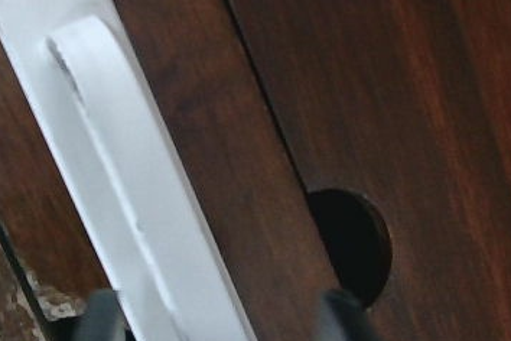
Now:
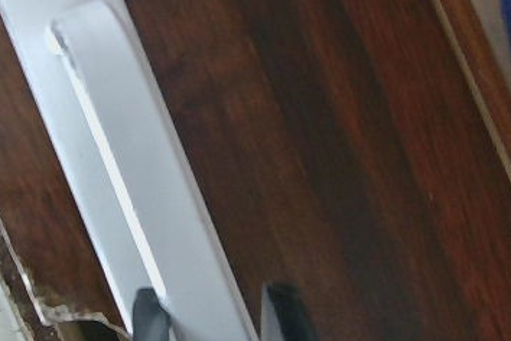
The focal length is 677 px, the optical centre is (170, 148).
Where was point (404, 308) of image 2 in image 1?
[486, 331]
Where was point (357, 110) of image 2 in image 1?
[439, 87]
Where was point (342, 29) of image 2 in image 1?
out of view
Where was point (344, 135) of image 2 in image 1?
[423, 119]
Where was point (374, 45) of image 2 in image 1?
[463, 2]
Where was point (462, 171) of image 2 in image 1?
out of view
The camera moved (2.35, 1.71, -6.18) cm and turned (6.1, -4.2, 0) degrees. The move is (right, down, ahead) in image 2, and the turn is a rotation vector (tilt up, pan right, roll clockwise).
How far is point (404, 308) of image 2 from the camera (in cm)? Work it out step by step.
Same point in image 1: (486, 331)
Lens distortion: small
With the camera's turn undone = (486, 331) rotated by (-6.1, 4.2, 0) degrees = (562, 420)
Parallax in x = 562 - 404 = 158 px
Pixels from centre = 562 - 170 = 392 px
Depth = (focal length · move right - pixels from centre · move ahead) / parallax = (677 · 2.35 - 392 · (-6.18)) / 158 = (1590.95 - (-2422.56)) / 158 = 4013.51 / 158 = 25.4 cm
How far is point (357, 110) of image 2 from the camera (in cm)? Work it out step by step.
Same point in image 1: (439, 87)
Lens distortion: small
With the camera's turn undone = (439, 87) rotated by (-6.1, 4.2, 0) degrees = (497, 158)
Parallax in x = 497 - 357 = 140 px
Pixels from centre = 497 - 170 = 327 px
Depth = (focal length · move right - pixels from centre · move ahead) / parallax = (677 · 2.35 - 327 · (-6.18)) / 140 = (1590.95 - (-2020.86)) / 140 = 3611.81 / 140 = 25.8 cm
